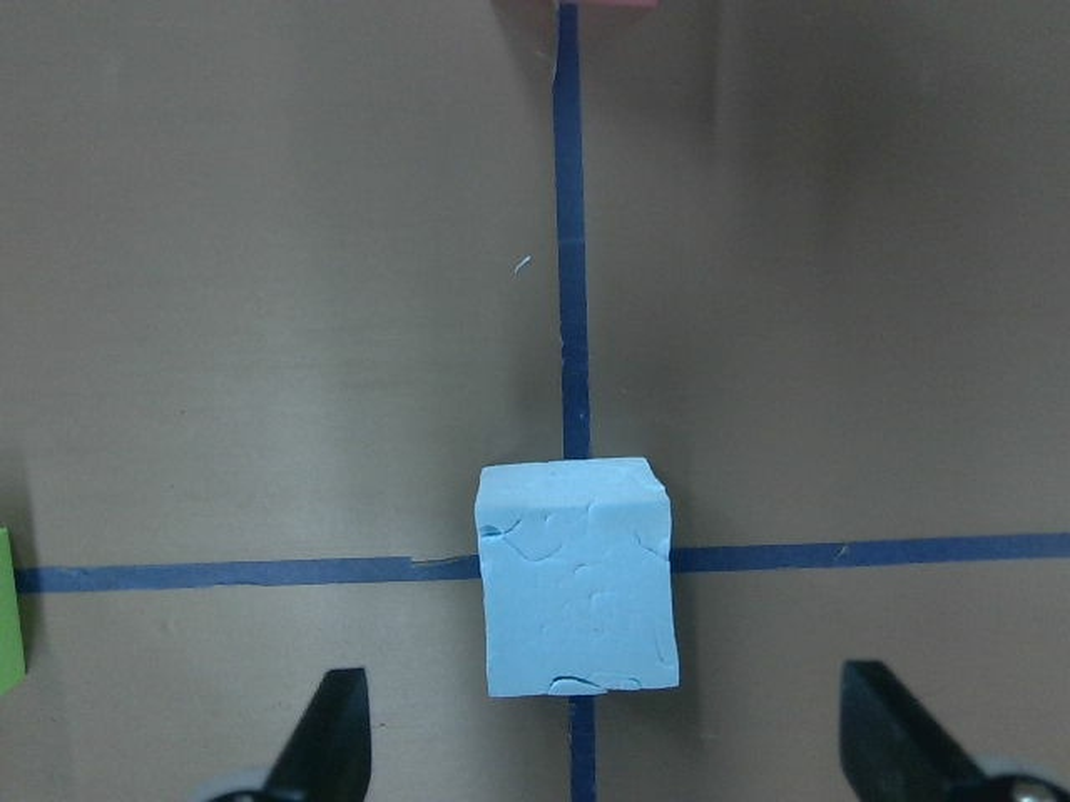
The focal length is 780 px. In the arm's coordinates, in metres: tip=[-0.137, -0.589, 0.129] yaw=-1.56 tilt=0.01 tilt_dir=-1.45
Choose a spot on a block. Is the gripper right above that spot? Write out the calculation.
Block: at (574, 530)
Going straight down, the gripper lands at: (579, 567)
Offset right in the image ≈ -0.001 m
Offset up in the image ≈ 0.012 m
Image right, in the arm's axes = (cos(yaw), sin(yaw)) = (cos(-1.56), sin(-1.56)) = (0.011, -1.000)
Image up, in the arm's axes = (-sin(yaw), cos(yaw)) = (1.000, 0.011)
Move = offset right × image right + offset up × image up = -0.001 × (0.011, -1.000) + 0.012 × (1.000, 0.011) = (0.012, 0.001) m
Target = tip + move = (-0.137, -0.589) + (0.012, 0.001) = (-0.125, -0.588) m
Distance to move = √(0.012² + 0.001²) = 0.012 m
Lined up (within 0.02 m)? 0.012 < 0.02, so yes
